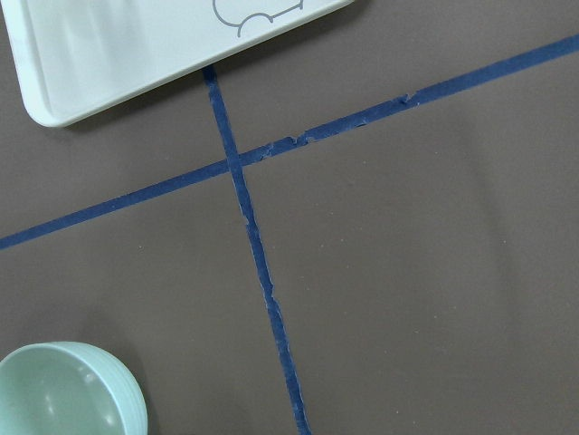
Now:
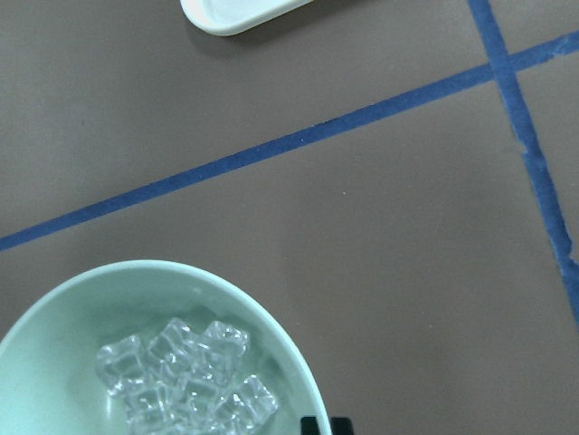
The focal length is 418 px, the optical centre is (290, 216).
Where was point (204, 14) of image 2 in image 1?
[45, 112]
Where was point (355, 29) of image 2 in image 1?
[145, 127]
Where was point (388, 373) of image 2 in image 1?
[168, 371]
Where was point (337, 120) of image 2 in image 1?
[135, 194]
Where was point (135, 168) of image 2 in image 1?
[6, 222]
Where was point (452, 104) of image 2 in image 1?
[205, 187]
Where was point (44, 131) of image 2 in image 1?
out of view
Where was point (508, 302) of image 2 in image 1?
[236, 325]
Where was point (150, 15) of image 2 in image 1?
[10, 104]
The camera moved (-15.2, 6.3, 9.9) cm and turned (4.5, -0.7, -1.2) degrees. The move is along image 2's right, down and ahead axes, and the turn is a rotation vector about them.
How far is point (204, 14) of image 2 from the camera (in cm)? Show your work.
Match in image 1: (45, 112)
Lens distortion: small
Without the rotation = (45, 112) rotated by (-4.5, 0.7, 1.2) degrees = (58, 142)
Disparity in x = 58 - 204 = -146 px
Pixels from centre = 58 - 290 = -232 px
Depth = (focal length * move right - pixels from centre * move ahead) / disparity = (418 * (-15.2) - (-232) * 9.9) / (-146) = (-6353.6 - (-2296.8)) / (-146) = -4056.8 / (-146) = 27.8 cm
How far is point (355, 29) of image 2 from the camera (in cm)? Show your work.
Match in image 1: (145, 127)
Lens distortion: small
Without the rotation = (145, 127) rotated by (-4.5, 0.7, 1.2) degrees = (154, 158)
Disparity in x = 154 - 355 = -201 px
Pixels from centre = 154 - 290 = -136 px
Depth = (focal length * move right - pixels from centre * move ahead) / disparity = (418 * (-15.2) - (-136) * 9.9) / (-201) = (-6353.6 - (-1346.4)) / (-201) = -5007.2 / (-201) = 24.9 cm
